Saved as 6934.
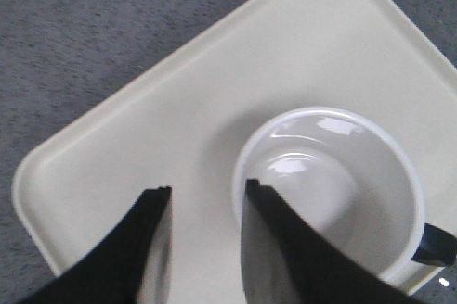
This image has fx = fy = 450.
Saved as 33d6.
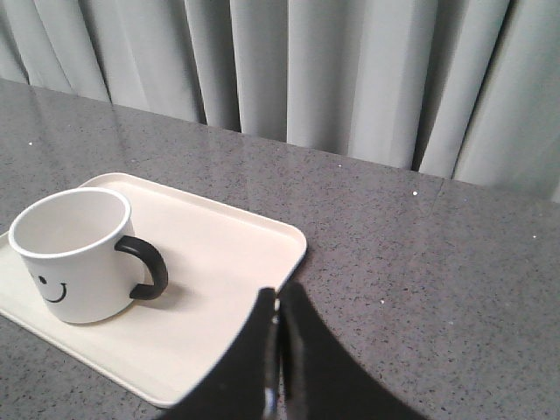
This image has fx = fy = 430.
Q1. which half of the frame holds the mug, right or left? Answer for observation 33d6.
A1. Left.

